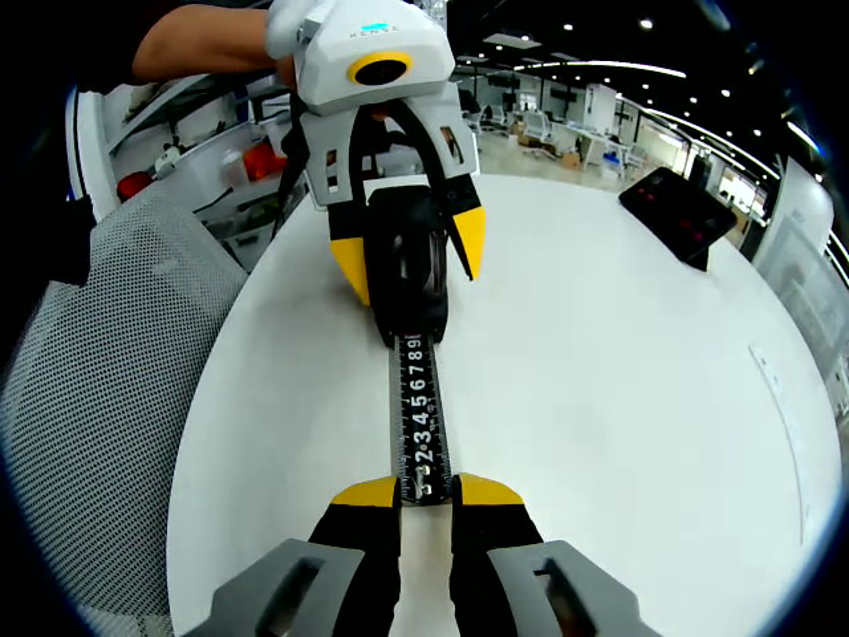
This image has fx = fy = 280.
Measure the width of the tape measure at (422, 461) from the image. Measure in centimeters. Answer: Roughly 2.3 centimetres.
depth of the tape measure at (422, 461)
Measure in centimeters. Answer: Maybe 12.2 centimetres.
